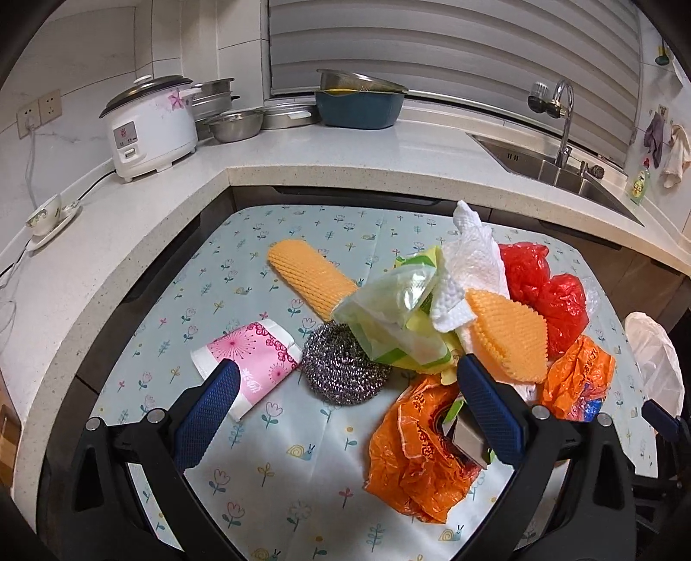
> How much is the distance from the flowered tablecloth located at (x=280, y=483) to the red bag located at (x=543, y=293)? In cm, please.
approximately 29.9 cm
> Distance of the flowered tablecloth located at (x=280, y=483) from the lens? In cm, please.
approximately 15.1 cm
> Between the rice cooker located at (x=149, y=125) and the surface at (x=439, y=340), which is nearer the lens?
the surface at (x=439, y=340)
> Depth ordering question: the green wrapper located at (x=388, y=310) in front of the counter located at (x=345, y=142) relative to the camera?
yes
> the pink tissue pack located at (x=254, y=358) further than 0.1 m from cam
yes
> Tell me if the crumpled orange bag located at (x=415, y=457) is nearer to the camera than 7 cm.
no
